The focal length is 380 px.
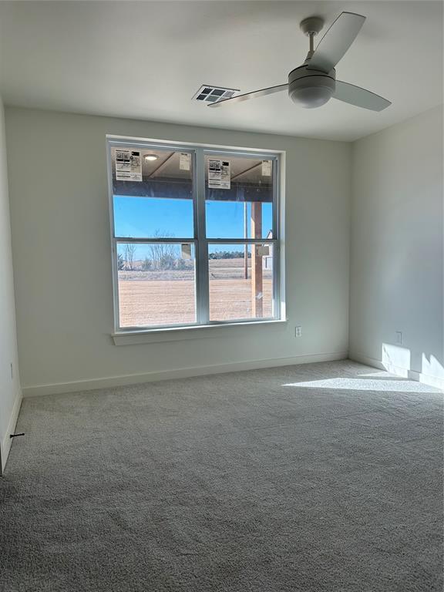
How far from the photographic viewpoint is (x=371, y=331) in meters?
4.35

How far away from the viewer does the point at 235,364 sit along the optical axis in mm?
4191

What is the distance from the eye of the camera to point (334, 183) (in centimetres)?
448

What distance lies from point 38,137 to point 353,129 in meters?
3.14

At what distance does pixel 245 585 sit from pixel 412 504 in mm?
960

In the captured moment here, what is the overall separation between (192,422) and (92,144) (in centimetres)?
267

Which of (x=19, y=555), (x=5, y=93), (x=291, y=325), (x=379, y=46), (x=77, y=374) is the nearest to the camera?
(x=19, y=555)

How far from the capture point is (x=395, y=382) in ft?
12.3

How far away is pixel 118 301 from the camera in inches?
150

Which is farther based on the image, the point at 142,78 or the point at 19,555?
the point at 142,78

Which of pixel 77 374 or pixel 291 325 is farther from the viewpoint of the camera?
pixel 291 325

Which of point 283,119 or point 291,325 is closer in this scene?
point 283,119

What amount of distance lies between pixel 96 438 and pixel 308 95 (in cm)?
259

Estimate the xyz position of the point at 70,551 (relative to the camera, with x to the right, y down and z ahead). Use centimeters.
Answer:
(-64, 108, 158)

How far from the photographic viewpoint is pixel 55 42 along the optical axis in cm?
229

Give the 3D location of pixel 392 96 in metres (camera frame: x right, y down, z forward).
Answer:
(1.45, -1.69, 3.20)

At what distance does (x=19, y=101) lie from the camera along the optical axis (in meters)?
3.15

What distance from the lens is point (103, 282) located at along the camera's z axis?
144 inches

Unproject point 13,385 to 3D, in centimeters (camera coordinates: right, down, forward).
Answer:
(-166, 71, 299)

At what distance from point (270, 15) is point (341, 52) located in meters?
0.46

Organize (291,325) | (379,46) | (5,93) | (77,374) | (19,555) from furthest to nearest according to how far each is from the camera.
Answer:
1. (291,325)
2. (77,374)
3. (5,93)
4. (379,46)
5. (19,555)

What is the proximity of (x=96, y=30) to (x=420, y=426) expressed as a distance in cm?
335

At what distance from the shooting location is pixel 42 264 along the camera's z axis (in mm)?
3445
